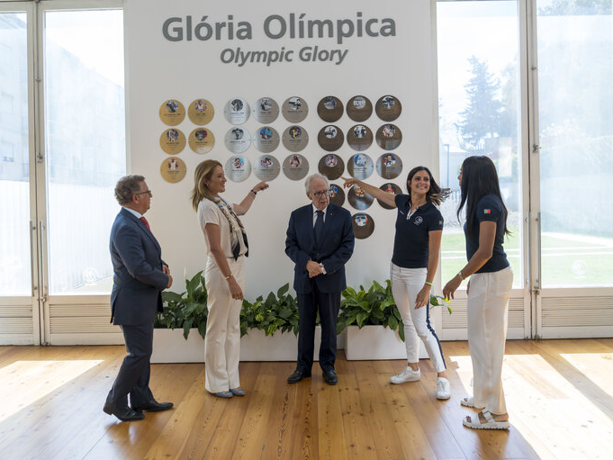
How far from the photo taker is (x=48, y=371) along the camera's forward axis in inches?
165

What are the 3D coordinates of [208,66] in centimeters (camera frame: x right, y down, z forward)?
(-94, -158, 476)

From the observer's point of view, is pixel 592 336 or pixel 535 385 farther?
pixel 592 336

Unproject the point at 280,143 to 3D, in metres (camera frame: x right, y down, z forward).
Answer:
(-0.25, -0.83, 4.76)

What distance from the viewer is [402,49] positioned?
4718mm

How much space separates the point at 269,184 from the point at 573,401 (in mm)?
3028

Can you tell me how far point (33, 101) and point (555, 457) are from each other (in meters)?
5.30

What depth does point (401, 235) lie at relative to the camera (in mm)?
3604

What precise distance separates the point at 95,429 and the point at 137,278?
0.97m

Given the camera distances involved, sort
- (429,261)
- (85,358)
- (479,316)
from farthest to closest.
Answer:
(85,358) → (429,261) → (479,316)

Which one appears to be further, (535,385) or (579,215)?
(579,215)

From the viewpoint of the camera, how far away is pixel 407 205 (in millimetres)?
3624

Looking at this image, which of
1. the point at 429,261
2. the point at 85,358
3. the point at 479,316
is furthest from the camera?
the point at 85,358

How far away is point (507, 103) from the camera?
500cm

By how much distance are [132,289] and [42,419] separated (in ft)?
3.54

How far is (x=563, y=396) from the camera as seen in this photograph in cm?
346

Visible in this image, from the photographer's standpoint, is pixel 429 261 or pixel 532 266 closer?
pixel 429 261

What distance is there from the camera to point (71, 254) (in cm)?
503

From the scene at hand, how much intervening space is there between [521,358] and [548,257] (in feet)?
4.03

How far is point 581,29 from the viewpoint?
4975 millimetres

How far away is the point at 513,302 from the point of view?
500 centimetres

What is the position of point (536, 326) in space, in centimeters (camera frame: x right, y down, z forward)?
(231, 97, 500)

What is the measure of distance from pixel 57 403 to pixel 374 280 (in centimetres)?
274
